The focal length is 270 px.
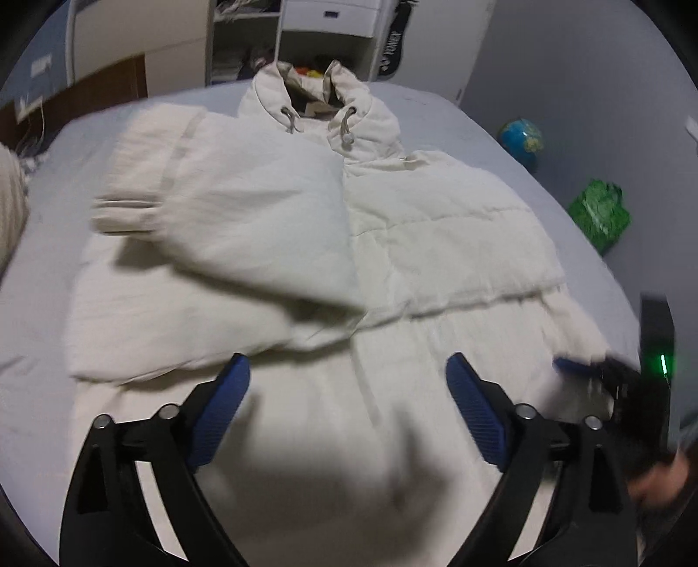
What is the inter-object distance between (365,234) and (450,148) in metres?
0.424

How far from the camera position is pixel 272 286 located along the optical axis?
0.151 meters

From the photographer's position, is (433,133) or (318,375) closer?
(318,375)

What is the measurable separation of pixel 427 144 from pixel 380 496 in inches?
23.57

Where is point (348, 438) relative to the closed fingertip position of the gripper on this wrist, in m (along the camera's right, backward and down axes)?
(0.001, -0.012, 0.057)

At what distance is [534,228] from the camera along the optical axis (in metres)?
0.308

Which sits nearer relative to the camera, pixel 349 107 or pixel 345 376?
pixel 345 376

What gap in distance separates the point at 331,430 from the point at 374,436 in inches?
1.12

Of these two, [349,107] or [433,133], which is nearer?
[349,107]

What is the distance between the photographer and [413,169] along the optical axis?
345mm

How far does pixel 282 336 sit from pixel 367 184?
22.4cm

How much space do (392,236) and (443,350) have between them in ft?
0.412

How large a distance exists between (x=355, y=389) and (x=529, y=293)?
222 millimetres

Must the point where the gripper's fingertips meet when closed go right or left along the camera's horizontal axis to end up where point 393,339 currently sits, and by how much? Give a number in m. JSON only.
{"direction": "right", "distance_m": 0.035}

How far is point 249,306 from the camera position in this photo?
151mm

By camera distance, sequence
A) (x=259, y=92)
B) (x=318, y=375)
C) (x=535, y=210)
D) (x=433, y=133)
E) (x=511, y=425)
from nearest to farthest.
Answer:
1. (x=511, y=425)
2. (x=318, y=375)
3. (x=259, y=92)
4. (x=535, y=210)
5. (x=433, y=133)

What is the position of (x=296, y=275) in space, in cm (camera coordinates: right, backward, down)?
(-3.0, -15.4, -0.6)

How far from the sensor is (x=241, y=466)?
0.393ft

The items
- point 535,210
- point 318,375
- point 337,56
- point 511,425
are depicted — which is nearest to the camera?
point 511,425

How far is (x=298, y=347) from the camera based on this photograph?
0.164 metres

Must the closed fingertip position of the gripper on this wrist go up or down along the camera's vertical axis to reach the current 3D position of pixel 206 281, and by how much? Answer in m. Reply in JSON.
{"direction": "up", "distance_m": 0.038}

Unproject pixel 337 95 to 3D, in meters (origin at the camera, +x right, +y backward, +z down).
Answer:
(-0.018, -0.371, -0.326)

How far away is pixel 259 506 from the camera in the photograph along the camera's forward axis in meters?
0.108

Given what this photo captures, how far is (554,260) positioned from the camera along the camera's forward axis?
0.918 feet

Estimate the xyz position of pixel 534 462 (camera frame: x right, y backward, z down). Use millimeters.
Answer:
(46, -42, 43)

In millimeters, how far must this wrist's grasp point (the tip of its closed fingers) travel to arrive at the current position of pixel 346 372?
52

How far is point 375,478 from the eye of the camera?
0.129m
